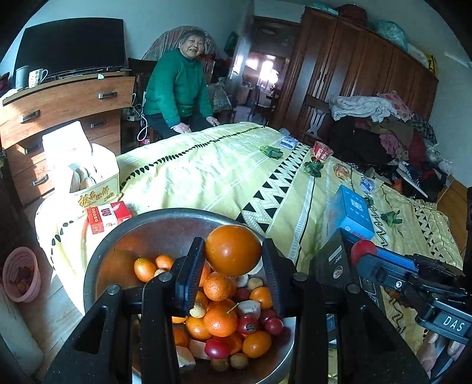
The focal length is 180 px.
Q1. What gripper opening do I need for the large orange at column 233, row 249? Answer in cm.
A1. 3.5 cm

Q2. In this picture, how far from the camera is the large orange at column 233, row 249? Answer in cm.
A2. 10.2 cm

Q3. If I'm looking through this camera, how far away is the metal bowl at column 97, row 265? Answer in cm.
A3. 15.6 cm

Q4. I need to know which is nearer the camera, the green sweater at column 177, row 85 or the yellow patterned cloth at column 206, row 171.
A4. the yellow patterned cloth

